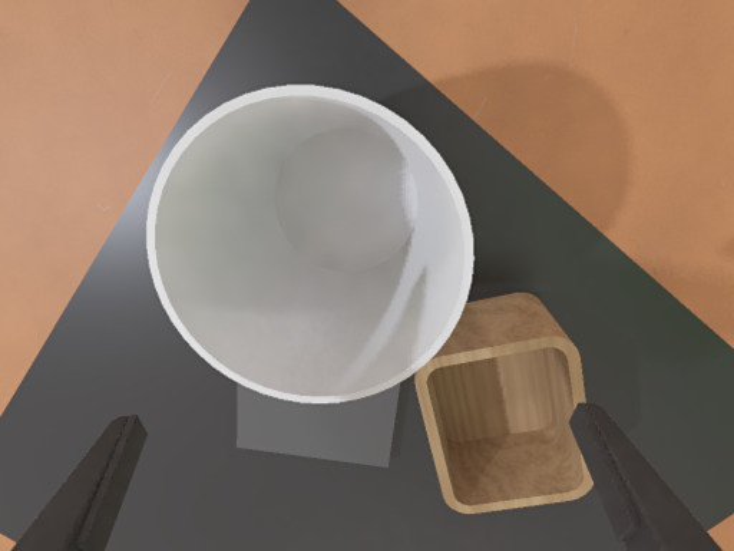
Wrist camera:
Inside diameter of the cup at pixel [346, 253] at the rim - 81 mm
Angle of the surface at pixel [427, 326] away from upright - 1°
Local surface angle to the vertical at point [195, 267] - 1°
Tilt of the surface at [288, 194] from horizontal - 0°
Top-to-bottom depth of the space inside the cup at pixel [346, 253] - 88 mm
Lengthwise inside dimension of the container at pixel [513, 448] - 70 mm
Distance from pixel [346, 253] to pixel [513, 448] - 127 mm
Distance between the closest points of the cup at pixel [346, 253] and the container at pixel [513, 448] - 24 mm
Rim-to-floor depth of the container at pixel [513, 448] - 42 mm
